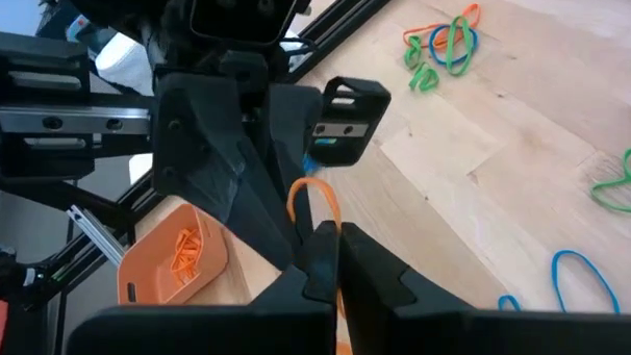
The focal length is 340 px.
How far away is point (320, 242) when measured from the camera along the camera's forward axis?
88 millimetres

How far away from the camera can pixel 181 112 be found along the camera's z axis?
0.424 ft

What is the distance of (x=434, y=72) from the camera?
421mm

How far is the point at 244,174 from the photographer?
0.401 ft

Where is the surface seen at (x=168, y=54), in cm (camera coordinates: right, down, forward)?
(-6.8, -5.7, 15.3)

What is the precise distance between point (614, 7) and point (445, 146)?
21.4 centimetres

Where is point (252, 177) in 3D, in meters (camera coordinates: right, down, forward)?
(-0.023, 0.000, 0.122)

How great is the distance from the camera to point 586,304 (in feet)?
0.842

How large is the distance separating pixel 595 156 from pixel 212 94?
13.00 inches

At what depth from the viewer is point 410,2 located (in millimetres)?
503

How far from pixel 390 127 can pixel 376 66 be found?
11.4 cm

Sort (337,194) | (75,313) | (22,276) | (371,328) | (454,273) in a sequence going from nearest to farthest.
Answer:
(371,328) < (454,273) < (337,194) < (22,276) < (75,313)

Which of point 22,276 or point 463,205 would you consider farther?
point 22,276

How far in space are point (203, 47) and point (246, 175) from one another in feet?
0.238

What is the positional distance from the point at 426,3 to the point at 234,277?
0.468m

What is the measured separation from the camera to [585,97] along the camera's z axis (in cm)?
32.2

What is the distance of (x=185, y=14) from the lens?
145 millimetres

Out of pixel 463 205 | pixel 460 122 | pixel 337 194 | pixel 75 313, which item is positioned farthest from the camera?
pixel 75 313

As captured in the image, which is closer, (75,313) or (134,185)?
(134,185)

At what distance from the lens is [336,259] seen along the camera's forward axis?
0.258 ft

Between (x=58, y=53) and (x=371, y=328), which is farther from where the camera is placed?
(x=58, y=53)

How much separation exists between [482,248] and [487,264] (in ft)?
0.051

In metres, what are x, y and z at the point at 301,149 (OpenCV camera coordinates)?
(-0.006, -0.012, 0.144)
